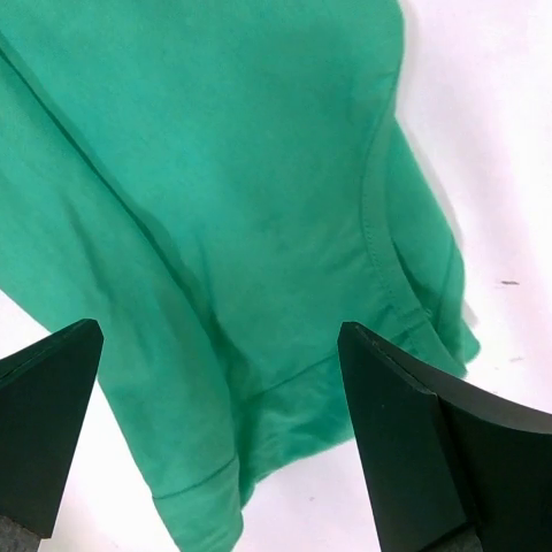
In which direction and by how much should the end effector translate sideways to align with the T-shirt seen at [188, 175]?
left 1.2 cm
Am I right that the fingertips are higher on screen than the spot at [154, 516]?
yes
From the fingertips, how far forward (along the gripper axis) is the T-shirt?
5.6 cm
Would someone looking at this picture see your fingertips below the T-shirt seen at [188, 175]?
yes
